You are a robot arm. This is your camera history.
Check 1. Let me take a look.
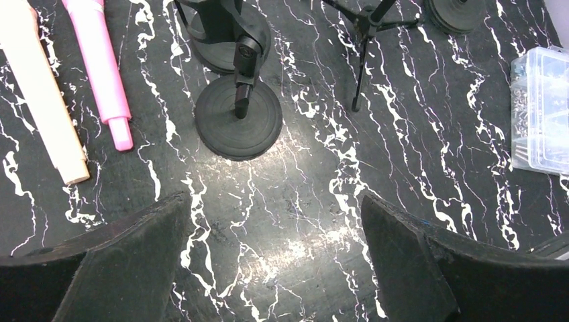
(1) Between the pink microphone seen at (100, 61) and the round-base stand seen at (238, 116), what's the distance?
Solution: 17.1 centimeters
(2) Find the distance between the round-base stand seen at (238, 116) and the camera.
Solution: 36.5 centimeters
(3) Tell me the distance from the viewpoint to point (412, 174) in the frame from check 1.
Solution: 43.8 centimeters
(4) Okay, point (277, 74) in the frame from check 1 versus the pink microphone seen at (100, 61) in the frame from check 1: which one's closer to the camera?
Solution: the pink microphone seen at (100, 61) in the frame from check 1
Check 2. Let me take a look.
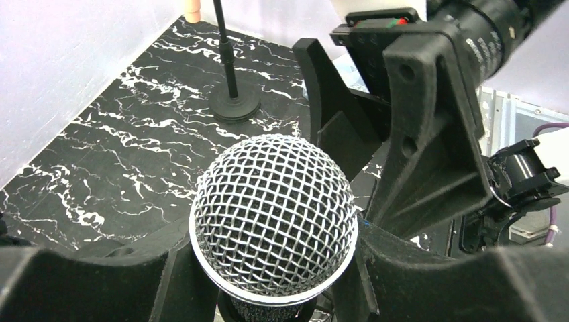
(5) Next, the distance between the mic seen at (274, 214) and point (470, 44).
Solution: 13.8 centimeters
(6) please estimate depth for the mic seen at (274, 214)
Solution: 7.6 centimeters
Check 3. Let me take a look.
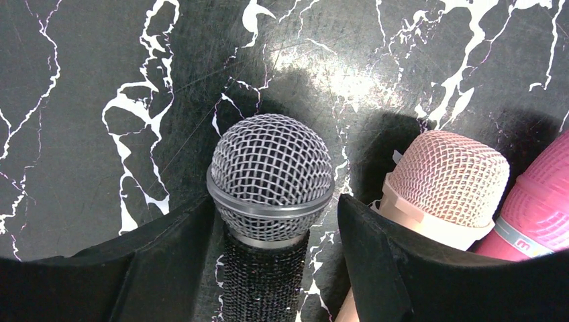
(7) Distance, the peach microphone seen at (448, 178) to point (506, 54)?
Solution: 7.7 centimeters
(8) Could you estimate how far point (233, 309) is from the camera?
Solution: 13.5 centimeters
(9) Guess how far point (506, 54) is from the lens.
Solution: 14.1 centimeters
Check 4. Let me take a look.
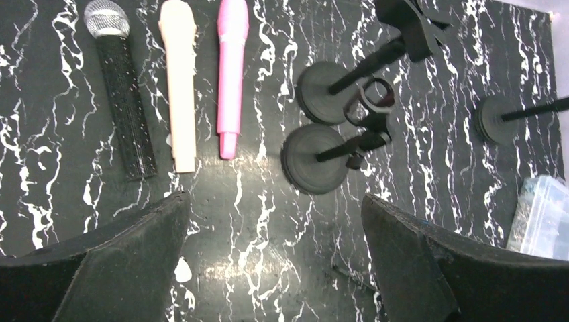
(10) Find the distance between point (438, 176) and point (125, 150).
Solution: 53.5 centimeters
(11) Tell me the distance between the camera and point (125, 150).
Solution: 36.5 centimeters
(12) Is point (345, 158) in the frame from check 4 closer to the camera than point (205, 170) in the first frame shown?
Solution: no
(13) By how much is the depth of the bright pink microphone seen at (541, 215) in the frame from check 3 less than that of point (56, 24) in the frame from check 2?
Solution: 35.0 centimeters
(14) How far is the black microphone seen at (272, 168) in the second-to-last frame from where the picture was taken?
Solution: 9.8 centimeters
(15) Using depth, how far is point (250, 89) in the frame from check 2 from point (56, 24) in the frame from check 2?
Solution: 35.5 centimeters
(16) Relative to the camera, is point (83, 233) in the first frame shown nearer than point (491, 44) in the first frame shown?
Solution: yes
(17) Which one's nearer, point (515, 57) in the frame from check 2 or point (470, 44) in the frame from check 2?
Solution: point (470, 44) in the frame from check 2
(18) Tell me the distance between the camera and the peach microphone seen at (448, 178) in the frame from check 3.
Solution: 11.7 centimeters
